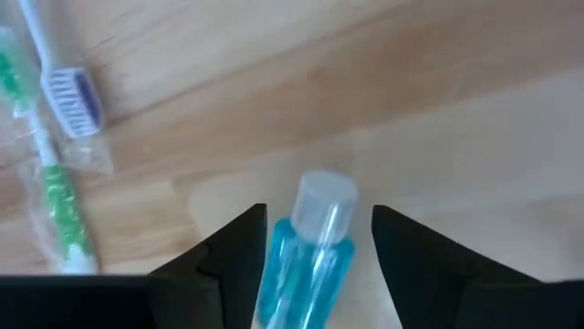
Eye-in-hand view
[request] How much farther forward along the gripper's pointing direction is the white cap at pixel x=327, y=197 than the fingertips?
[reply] 0.9 cm
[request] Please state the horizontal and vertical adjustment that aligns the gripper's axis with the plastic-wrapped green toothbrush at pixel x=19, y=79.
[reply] 13.4 cm left and 4.6 cm up
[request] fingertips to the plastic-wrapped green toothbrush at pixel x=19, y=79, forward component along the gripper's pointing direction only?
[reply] 4.3 cm
